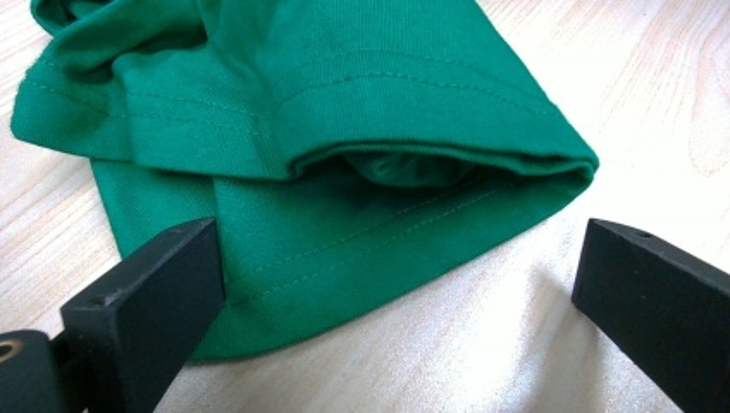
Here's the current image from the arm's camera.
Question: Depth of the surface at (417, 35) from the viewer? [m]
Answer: 0.083 metres or so.

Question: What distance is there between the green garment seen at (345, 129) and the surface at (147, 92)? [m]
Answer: About 0.057 metres apart.

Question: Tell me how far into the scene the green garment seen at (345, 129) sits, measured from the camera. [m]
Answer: Approximately 0.074 metres.

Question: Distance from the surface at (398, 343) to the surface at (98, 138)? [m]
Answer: About 0.092 metres apart.

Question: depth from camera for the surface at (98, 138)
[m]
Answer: Roughly 0.095 metres.

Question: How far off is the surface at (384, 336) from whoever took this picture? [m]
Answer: It's 0.093 metres away.

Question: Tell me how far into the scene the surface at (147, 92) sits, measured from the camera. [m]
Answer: About 0.094 metres.

